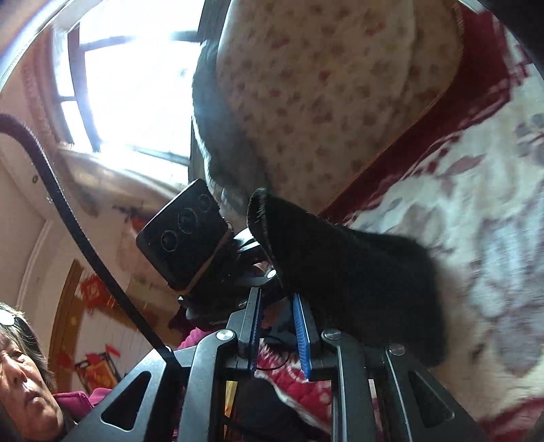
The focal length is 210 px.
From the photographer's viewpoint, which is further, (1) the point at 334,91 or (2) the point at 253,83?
(2) the point at 253,83

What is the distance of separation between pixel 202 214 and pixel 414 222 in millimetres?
248

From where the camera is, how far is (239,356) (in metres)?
0.07

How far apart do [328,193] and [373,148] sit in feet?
0.63

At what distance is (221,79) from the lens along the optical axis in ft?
1.58

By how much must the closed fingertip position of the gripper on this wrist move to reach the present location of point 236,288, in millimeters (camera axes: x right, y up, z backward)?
(-30, 0, -29)

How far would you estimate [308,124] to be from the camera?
0.45m

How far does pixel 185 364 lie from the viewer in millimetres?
64

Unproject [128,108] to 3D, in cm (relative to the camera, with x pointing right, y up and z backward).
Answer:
(-122.5, 111.7, -117.1)

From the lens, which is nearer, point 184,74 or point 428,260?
point 428,260

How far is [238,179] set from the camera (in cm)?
72.8

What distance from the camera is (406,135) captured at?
0.30 m

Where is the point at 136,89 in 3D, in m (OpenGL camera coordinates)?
(-1.081, 1.193, -1.051)

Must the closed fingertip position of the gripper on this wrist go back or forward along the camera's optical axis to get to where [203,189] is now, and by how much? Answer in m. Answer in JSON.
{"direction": "forward", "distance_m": 0.065}

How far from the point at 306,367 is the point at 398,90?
43.0 centimetres

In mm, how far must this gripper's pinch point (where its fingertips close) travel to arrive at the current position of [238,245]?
103

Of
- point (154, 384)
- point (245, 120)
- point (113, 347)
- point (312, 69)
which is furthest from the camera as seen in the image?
point (113, 347)

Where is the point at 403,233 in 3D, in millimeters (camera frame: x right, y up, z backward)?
(168, 11, -235)

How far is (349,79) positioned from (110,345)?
8.674 feet

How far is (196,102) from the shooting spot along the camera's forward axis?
562mm

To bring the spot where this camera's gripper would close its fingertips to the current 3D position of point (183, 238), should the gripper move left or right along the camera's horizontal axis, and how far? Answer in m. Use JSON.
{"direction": "left", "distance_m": 0.079}

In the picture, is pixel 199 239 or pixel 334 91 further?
pixel 334 91

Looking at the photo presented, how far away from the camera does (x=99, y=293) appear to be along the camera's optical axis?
1651mm

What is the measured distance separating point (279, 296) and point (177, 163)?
1568 mm

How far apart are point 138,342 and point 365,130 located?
2.42 meters

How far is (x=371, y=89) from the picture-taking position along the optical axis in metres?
0.29

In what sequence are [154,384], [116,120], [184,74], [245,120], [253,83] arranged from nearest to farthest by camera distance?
[154,384] < [253,83] < [245,120] < [184,74] < [116,120]
